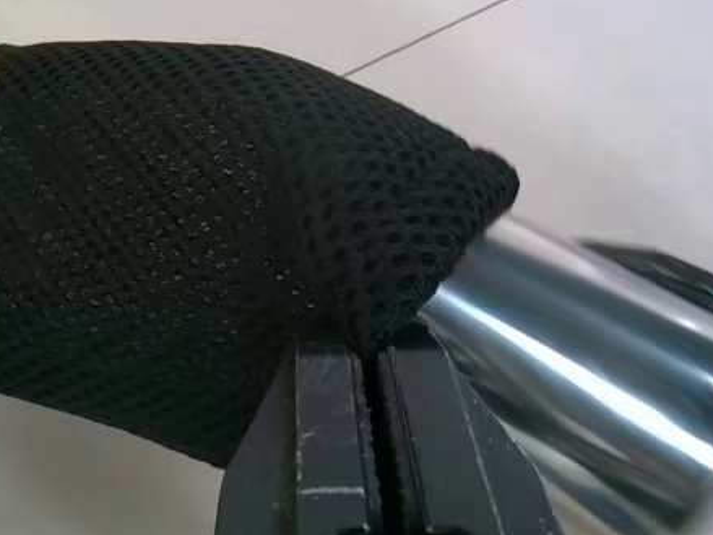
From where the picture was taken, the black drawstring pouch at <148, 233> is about 10.7 cm away.
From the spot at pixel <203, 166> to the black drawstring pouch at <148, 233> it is 1.5 cm.
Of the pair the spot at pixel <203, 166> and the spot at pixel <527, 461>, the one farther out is the spot at pixel <203, 166>.
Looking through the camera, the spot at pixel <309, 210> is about 9.9 cm away.
